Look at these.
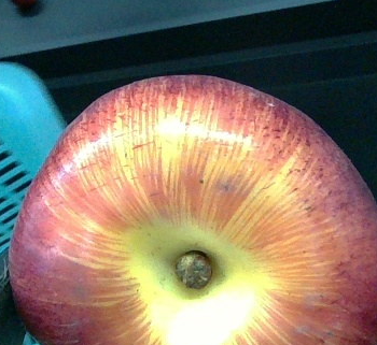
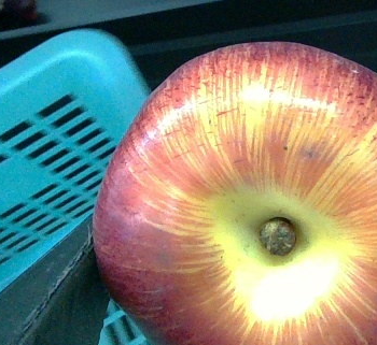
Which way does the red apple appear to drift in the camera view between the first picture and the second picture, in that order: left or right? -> right
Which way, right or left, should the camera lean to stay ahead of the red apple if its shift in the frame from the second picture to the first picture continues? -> left
